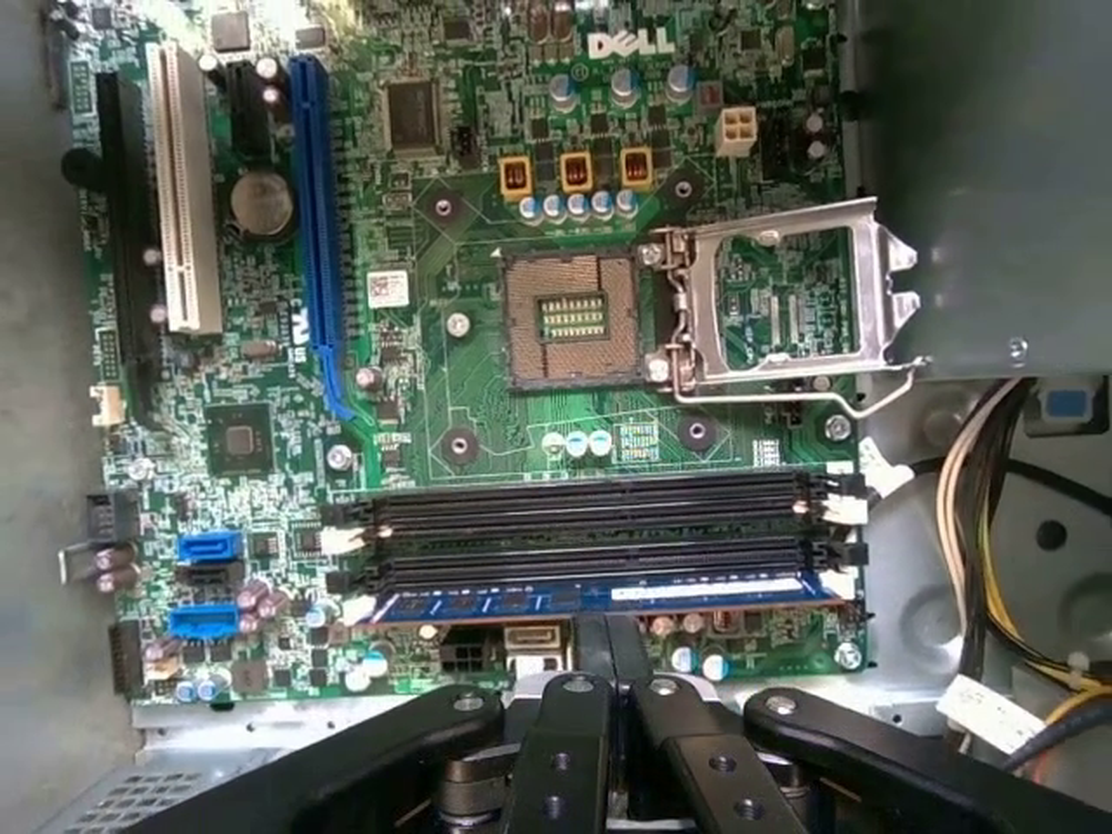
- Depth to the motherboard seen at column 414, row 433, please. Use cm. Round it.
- 22cm
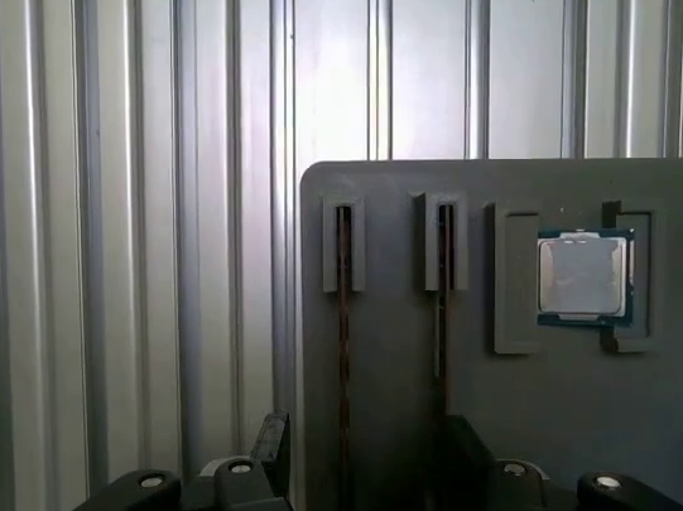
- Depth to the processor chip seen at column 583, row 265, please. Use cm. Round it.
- 19cm
